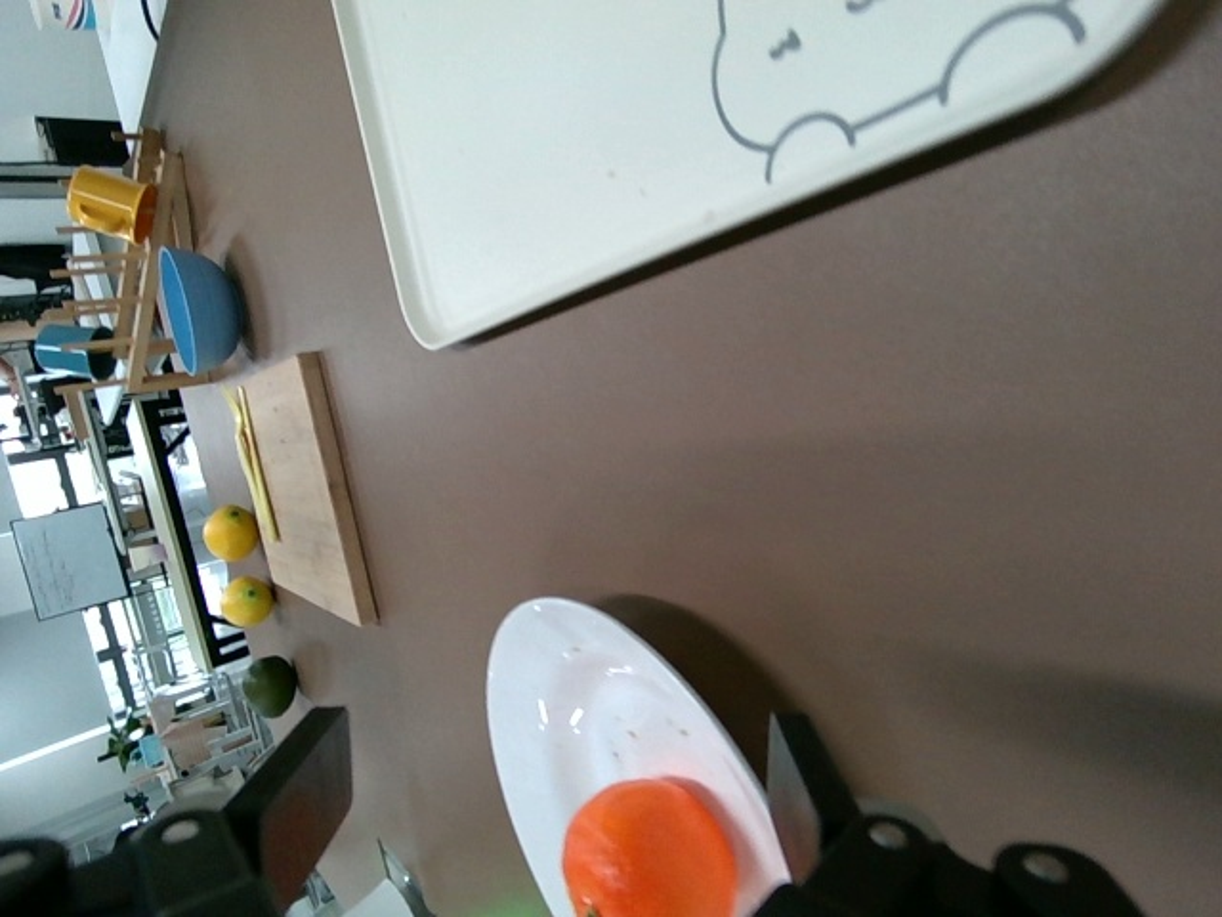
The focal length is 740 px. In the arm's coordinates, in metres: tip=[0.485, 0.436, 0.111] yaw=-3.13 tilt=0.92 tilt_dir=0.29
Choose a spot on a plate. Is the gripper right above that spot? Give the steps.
Plate: at (592, 715)
Spot straight below the gripper: (864, 574)
Gap right in the picture ≈ -0.132 m
Gap up in the picture ≈ -0.127 m
Picture right, in the arm's axes = (cos(yaw), sin(yaw)) = (cos(-3.13), sin(-3.13)) = (-1.000, -0.012)
Picture up, in the arm's axes = (-sin(yaw), cos(yaw)) = (0.012, -1.000)
Move = gap right * picture right + gap up * picture up = -0.132 * (-1.000, -0.012) + (-0.127) * (0.012, -1.000) = (0.130, 0.129) m
Goal = tip + move = (0.485, 0.436) + (0.130, 0.129) = (0.615, 0.565) m
Length of the move = sqrt(0.130^2 + 0.129^2) = 0.183 m
Lined up (within 0.02 m)? 0.183 >= 0.02, so no
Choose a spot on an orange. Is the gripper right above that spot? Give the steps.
Orange: at (646, 849)
Spot straight below the gripper: (864, 574)
Gap right in the picture ≈ -0.050 m
Gap up in the picture ≈ -0.122 m
Picture right, in the arm's axes = (cos(yaw), sin(yaw)) = (cos(-3.13), sin(-3.13)) = (-1.000, -0.012)
Picture up, in the arm's axes = (-sin(yaw), cos(yaw)) = (0.012, -1.000)
Move = gap right * picture right + gap up * picture up = -0.050 * (-1.000, -0.012) + (-0.122) * (0.012, -1.000) = (0.049, 0.123) m
Goal = tip + move = (0.485, 0.436) + (0.049, 0.123) = (0.534, 0.559) m
Length of the move = sqrt(0.049^2 + 0.123^2) = 0.132 m
Lined up (within 0.02 m)? 0.132 >= 0.02, so no
